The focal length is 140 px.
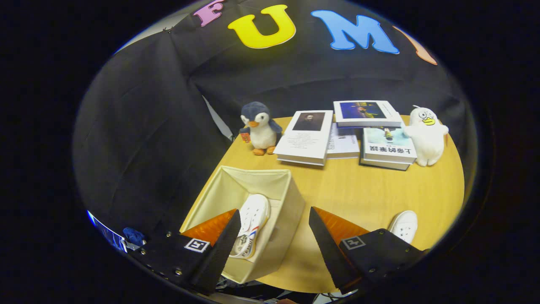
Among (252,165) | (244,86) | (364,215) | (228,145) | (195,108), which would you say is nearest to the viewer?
(364,215)

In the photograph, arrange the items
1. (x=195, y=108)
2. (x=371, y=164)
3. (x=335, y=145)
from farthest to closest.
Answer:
(x=195, y=108) > (x=335, y=145) > (x=371, y=164)

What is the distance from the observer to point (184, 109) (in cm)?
77.7

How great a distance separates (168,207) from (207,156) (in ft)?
1.832

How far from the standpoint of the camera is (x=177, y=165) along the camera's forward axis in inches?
31.42

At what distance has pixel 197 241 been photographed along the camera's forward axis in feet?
0.213

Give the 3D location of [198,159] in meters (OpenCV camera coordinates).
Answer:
(-0.572, 0.017, 0.939)

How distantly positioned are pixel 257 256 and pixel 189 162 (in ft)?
3.093

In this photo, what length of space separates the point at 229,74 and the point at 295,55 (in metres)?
0.419

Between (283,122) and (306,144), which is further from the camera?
(283,122)

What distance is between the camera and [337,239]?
74 millimetres

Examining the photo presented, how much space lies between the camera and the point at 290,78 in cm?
60.6

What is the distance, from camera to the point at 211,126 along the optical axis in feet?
3.276

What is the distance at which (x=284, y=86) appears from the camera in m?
0.661

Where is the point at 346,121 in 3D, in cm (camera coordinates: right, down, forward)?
(23.5, -13.5, 39.5)

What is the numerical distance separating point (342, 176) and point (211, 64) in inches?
38.93

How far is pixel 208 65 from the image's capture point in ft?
2.057

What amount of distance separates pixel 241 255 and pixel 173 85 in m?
1.103

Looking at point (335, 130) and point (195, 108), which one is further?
point (195, 108)

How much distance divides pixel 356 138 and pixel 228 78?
0.807 metres

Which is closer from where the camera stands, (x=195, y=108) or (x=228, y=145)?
(x=195, y=108)

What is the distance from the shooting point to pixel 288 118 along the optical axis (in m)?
0.752

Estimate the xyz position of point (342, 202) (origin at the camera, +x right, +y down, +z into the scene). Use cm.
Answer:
(18.4, 13.8, 32.2)
